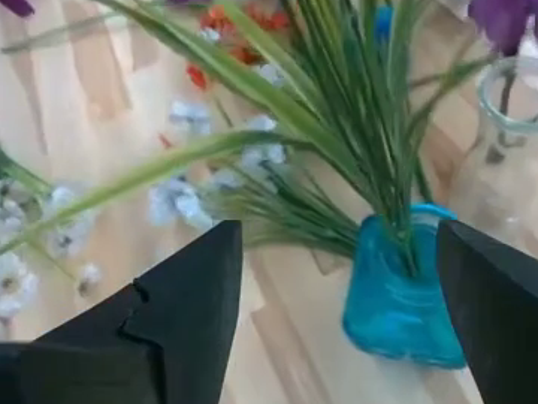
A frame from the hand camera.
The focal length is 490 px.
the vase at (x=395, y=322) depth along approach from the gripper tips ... 10 cm
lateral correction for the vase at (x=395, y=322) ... Right
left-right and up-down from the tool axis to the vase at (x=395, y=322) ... Right 3 cm, down 10 cm
